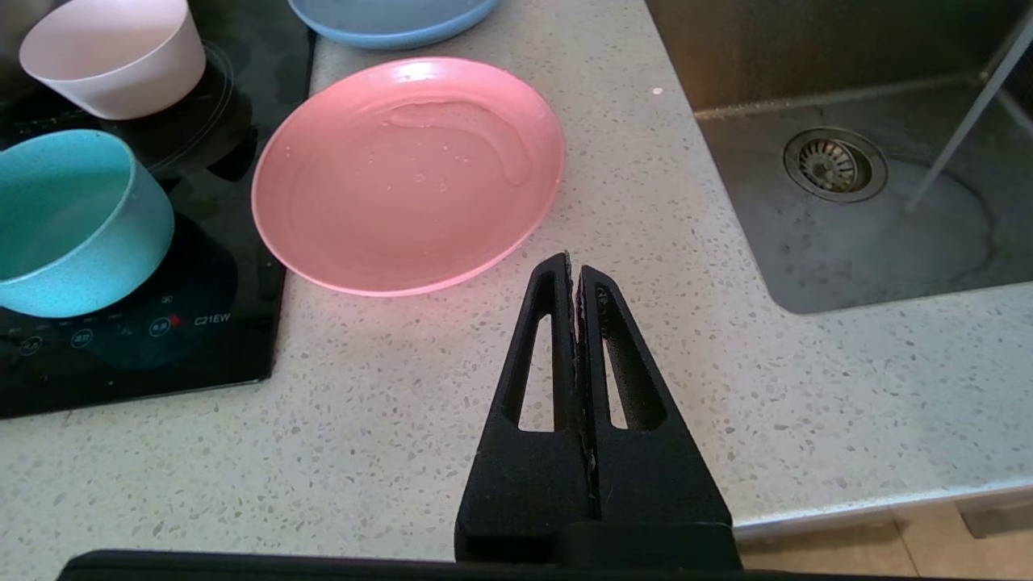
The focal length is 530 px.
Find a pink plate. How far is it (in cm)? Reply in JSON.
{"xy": [410, 172], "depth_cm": 36.9}
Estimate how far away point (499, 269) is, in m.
0.317
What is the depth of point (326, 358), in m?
0.302
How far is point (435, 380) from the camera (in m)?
0.288
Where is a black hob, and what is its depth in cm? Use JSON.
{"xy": [184, 337], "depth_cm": 31.2}
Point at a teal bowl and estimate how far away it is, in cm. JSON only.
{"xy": [52, 275], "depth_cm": 27.8}
